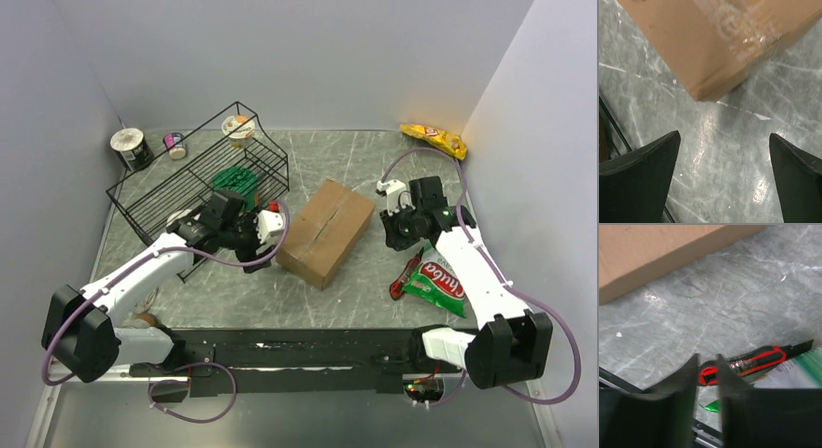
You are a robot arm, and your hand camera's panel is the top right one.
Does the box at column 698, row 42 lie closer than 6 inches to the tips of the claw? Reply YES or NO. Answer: YES.
